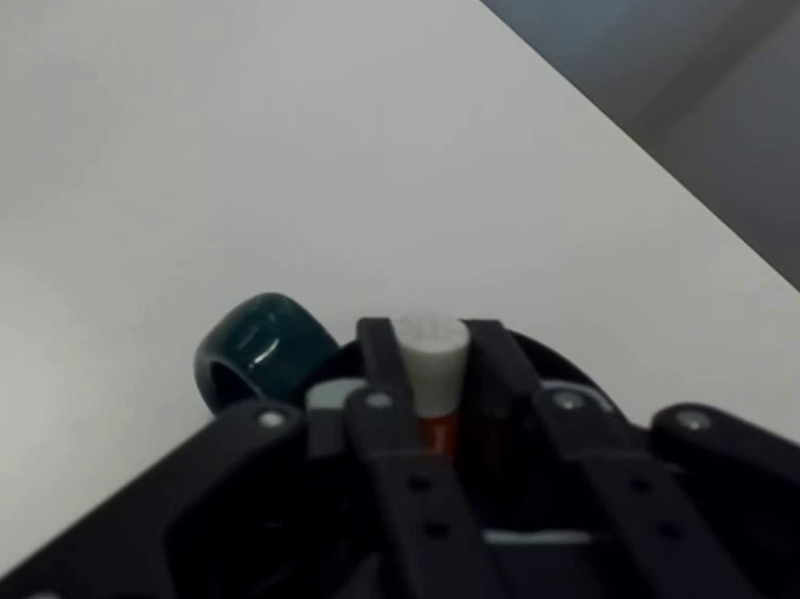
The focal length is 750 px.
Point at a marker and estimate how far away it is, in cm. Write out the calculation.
Pixel: (431, 333)
Opposite edges: (427, 314), (456, 431)
Size in pixels = √((456 - 427)² + (431 - 314)²) = 121 px
Physical size ≈ 2.8 cm
Depth = focal length × physical size / size in pixels = 750 × 2.8 / 121 = 17.4 cm
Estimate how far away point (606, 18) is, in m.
1.088
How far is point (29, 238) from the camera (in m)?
0.274
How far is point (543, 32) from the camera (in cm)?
117.7
